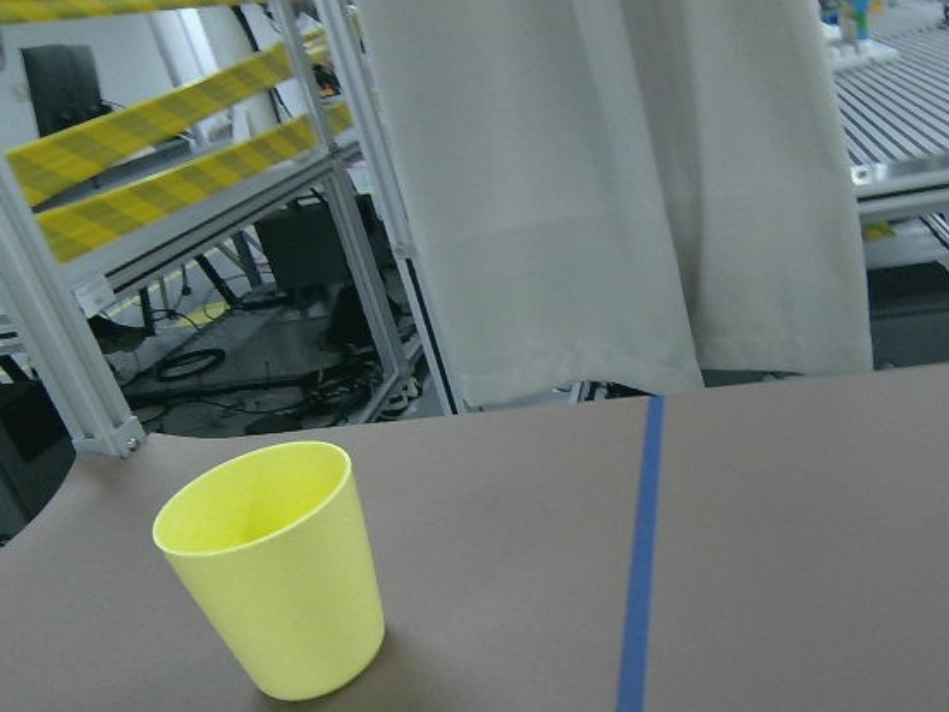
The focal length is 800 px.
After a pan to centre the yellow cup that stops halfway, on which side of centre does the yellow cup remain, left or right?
left

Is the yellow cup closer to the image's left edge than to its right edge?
yes

